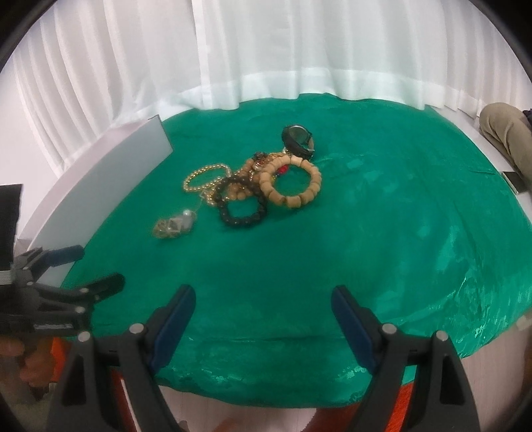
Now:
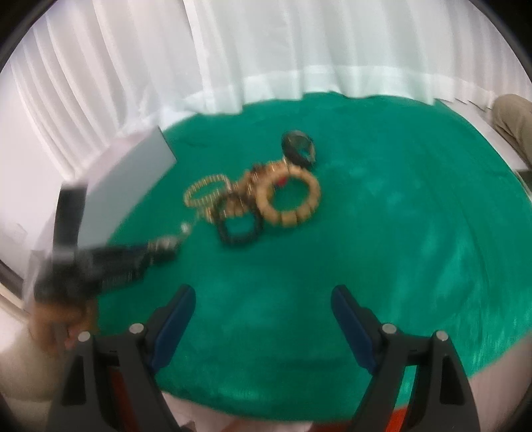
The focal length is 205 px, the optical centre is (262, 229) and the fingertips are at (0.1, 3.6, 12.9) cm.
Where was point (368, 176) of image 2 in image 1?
[364, 168]
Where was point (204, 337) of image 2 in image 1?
[206, 319]
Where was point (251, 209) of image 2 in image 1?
[254, 193]
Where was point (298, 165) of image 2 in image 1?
[298, 156]
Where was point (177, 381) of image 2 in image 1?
[178, 368]
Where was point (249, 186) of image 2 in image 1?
[251, 173]
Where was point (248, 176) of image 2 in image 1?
[251, 164]
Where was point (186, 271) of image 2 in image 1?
[187, 253]
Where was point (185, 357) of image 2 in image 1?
[188, 339]
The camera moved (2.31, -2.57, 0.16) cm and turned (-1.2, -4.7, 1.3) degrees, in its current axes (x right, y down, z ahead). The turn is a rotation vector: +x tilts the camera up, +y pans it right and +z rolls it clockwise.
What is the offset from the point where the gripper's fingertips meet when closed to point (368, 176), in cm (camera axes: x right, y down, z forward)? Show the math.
Match in image 1: (364, 168)
Lens distortion: too large to triangulate
Depth: about 24.3 cm
Right of the camera: about 14.3 cm
Down from the camera: about -7.1 cm
Offset = (right, down, depth) - fingertips = (14.3, -7.1, 24.3) - (0.1, 3.6, 12.9) = (14.2, -10.7, 11.4) cm
Between the fingers? no
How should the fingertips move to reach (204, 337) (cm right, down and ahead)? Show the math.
Match in image 1: (206, 319)
Lens distortion: too large to triangulate
Depth: about 17.2 cm
Right of the camera: about -5.6 cm
Down from the camera: about 10.4 cm
Offset = (right, down, depth) - fingertips = (-5.6, 10.4, 17.2) - (0.1, 3.6, 12.9) = (-5.7, 6.8, 4.3) cm
Between the fingers? no
